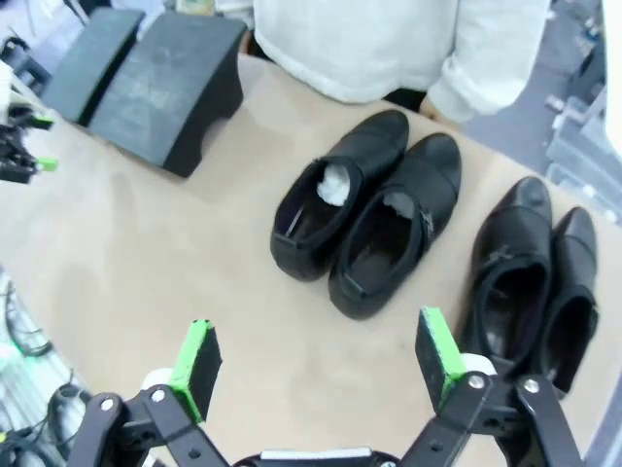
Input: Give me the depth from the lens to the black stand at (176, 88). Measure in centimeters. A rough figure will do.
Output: 45 cm
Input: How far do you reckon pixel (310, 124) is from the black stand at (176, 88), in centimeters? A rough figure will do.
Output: 21 cm
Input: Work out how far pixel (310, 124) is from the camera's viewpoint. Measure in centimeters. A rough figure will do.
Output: 50 cm
